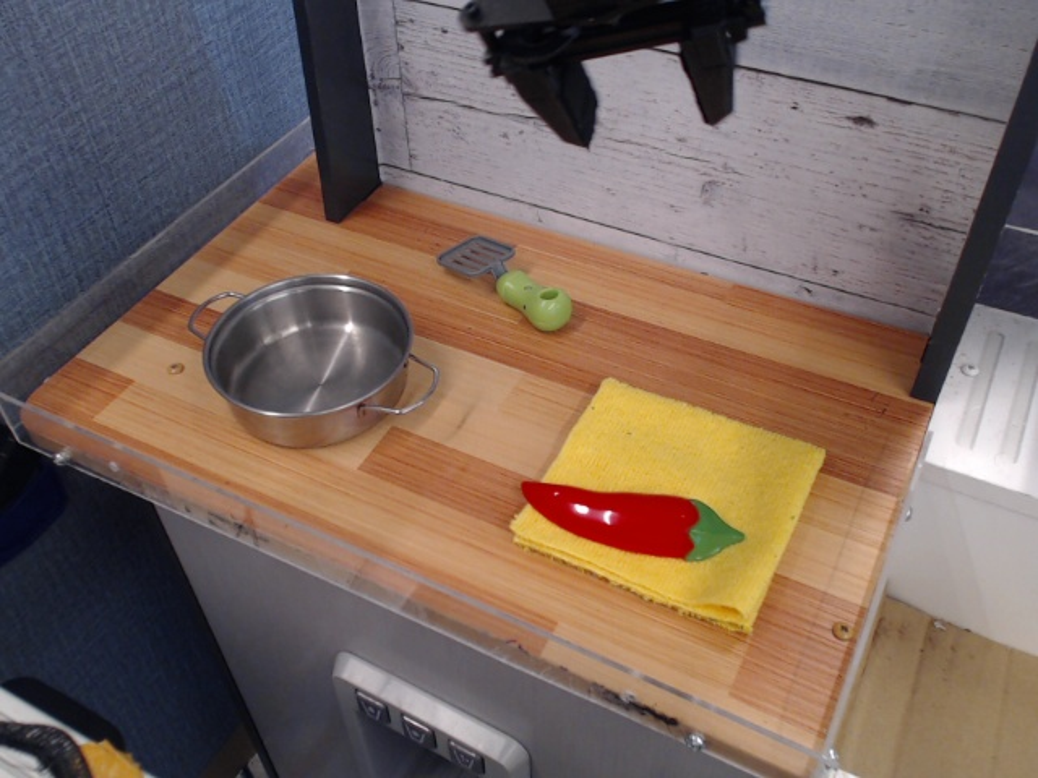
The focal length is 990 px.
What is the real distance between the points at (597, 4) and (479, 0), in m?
0.052
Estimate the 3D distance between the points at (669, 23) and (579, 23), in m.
0.031
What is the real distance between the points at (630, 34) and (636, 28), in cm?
0.3
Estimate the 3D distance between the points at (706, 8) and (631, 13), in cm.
3.0
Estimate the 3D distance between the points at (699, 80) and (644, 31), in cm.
2.5
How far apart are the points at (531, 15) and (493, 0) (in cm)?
1.9
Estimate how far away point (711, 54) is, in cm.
33.0
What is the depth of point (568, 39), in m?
0.350
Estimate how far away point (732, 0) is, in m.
0.323
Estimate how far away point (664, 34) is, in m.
0.338
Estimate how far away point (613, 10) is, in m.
0.322
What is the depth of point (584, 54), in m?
0.353
